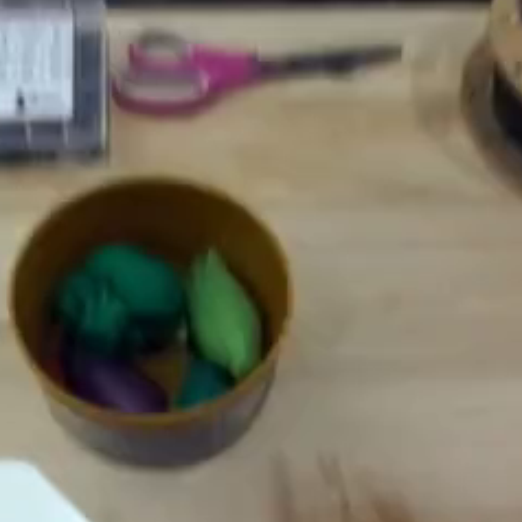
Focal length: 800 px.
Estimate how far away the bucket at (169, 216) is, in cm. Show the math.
True span ≈ 15.2 cm
Edge pixels: (107, 455), (182, 182)
Apparent span = sqrt((182 - 107)^2 + (455 - 182)^2) = 283 px
Depth = focal length * true span / apparent span = 800 * 15.2 / 283 = 43.0 cm
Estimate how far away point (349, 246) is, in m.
0.516
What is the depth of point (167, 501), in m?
0.443
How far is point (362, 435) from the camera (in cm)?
45.9
